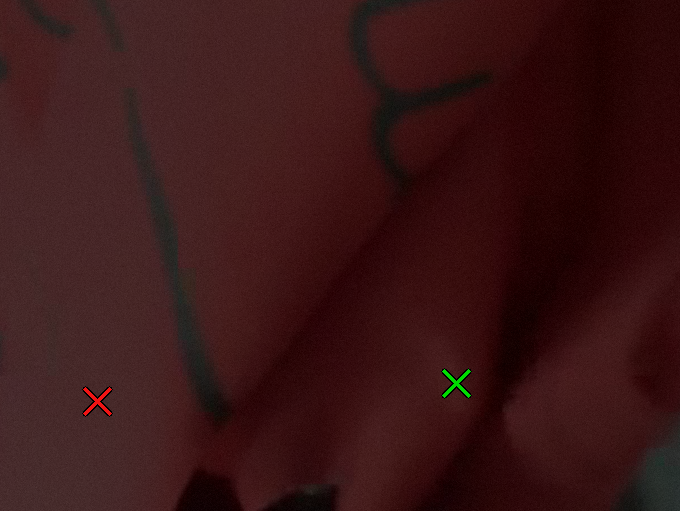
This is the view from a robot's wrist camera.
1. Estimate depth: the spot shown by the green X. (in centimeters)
11cm
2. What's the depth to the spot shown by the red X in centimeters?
12cm
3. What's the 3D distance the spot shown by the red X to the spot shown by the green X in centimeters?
4cm
